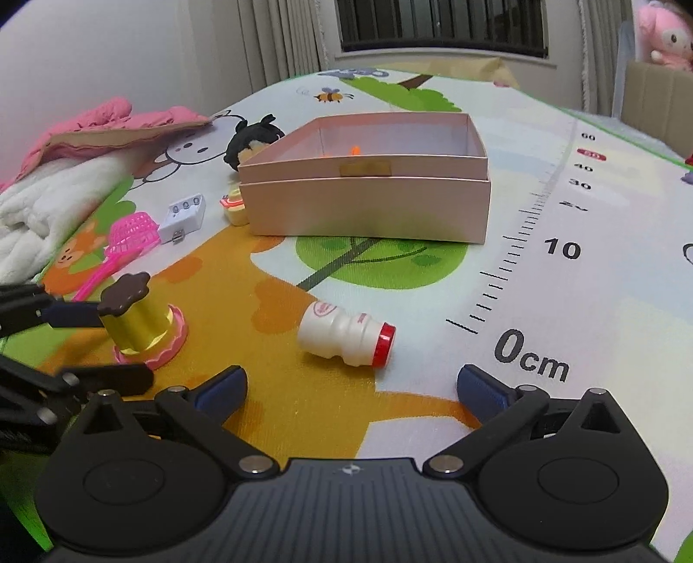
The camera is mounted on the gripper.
The distance between the lens and pixel <398, 97> is 61 cm.
The distance between the lens and the red cap at <384, 345> is 14 cm.
The distance between the lens and pixel <356, 328> is 14 cm.
The distance between the lens and pixel <254, 336> is 18 cm.
The distance between the lens and pixel <154, 442> is 5 cm.
The distance between the lens and pixel <555, 171> is 34 cm.
Pixel <443, 336> lies at roughly 16 cm from the camera.
